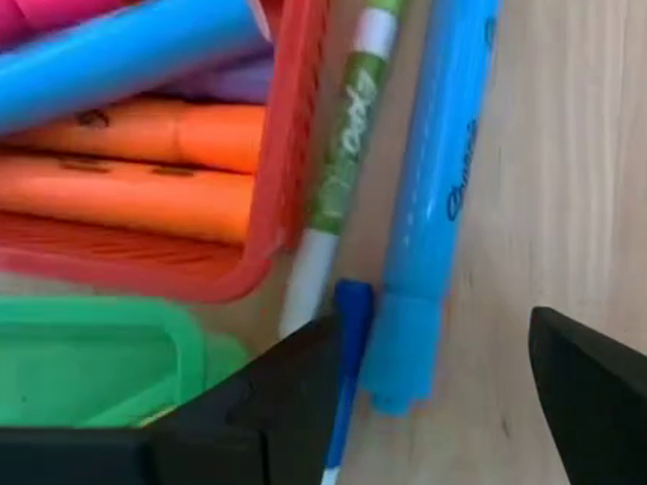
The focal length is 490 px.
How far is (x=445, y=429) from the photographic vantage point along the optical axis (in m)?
0.122

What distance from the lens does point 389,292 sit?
115 millimetres

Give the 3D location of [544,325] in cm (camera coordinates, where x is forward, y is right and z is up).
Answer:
(9.2, 4.4, -1.7)

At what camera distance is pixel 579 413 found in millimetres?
78

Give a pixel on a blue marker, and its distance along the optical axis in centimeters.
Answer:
[437,166], 11.2 centimeters

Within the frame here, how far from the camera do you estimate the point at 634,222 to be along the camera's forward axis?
0.380 ft

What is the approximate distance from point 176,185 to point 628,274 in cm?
11.5

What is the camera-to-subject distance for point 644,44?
120 mm

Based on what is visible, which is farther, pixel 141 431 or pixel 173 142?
pixel 173 142

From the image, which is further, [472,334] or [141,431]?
[472,334]

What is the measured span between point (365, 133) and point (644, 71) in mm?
76

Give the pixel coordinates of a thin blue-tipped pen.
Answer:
(346, 346)

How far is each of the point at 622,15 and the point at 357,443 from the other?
0.442 ft

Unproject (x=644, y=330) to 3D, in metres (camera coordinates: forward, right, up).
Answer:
(0.113, 0.080, -0.022)

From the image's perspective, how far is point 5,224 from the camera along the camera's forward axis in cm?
13.5

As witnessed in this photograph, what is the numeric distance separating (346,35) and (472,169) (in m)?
0.053

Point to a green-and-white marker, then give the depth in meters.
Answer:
(345, 142), 0.124 meters

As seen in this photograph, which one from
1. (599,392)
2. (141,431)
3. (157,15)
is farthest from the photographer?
(157,15)

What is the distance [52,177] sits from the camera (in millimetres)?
133

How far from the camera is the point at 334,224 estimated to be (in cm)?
12.3
